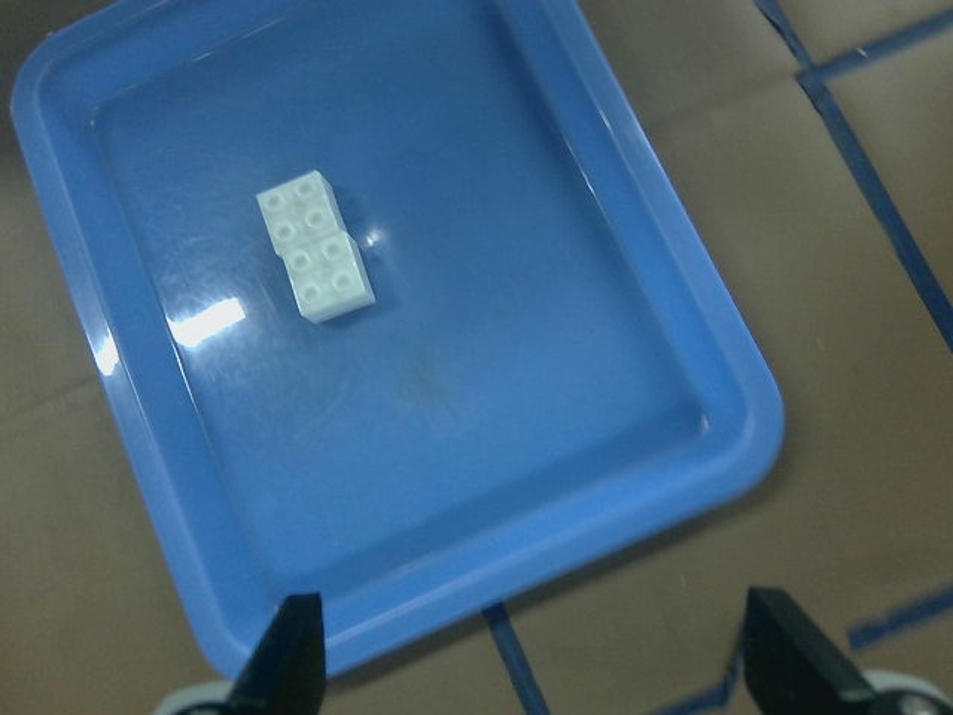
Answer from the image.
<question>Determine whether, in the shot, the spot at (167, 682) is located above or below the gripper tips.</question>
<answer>Below.</answer>
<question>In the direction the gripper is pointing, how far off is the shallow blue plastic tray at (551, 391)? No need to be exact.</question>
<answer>~16 cm.</answer>
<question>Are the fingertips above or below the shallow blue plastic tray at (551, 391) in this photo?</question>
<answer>Below.</answer>
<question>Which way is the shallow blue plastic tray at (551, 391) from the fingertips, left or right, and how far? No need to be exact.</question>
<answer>2 cm right.</answer>
